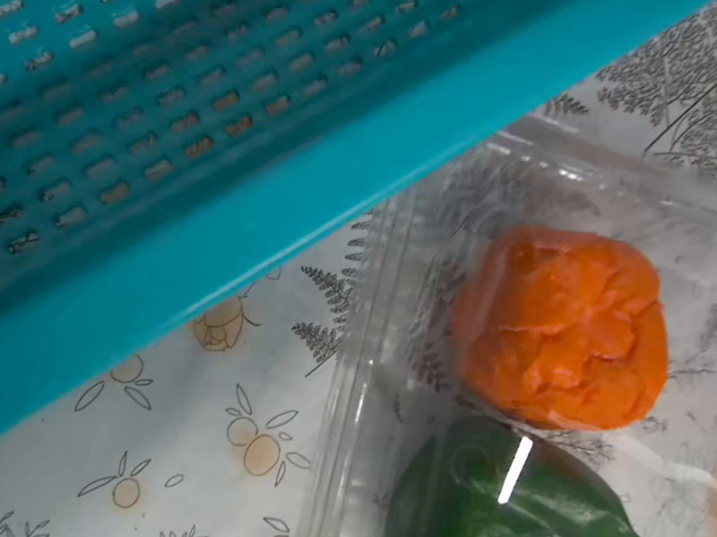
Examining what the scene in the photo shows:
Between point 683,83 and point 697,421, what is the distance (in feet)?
0.43

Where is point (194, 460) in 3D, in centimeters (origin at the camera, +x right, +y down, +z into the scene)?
(-5.3, 5.8, 17.2)

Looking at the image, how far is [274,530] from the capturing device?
17.6 centimetres

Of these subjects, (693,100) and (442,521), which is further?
(693,100)

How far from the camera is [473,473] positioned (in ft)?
0.49

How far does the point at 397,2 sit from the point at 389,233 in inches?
3.08

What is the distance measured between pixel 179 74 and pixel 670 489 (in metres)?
0.23

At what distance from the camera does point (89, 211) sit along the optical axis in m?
0.17

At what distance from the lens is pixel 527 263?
161 mm

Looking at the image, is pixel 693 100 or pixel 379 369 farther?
pixel 693 100

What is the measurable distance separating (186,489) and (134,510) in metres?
0.02

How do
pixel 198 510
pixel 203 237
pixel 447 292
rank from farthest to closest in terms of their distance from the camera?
pixel 447 292 → pixel 198 510 → pixel 203 237

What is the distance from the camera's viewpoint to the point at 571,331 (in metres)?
0.16

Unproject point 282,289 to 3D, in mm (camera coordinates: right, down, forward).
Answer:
(-26, 7, 185)

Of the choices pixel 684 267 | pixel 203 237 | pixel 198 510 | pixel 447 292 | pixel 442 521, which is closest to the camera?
pixel 203 237

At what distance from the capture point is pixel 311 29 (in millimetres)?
192

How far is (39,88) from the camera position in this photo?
0.17 meters

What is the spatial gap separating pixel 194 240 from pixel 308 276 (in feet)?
0.35

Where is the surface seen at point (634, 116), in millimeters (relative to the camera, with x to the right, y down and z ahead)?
(112, -57, 225)

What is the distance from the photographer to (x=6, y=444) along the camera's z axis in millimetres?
160

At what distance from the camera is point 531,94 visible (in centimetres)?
9.6

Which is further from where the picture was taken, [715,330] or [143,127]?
[715,330]

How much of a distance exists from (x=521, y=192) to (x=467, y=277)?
39 mm
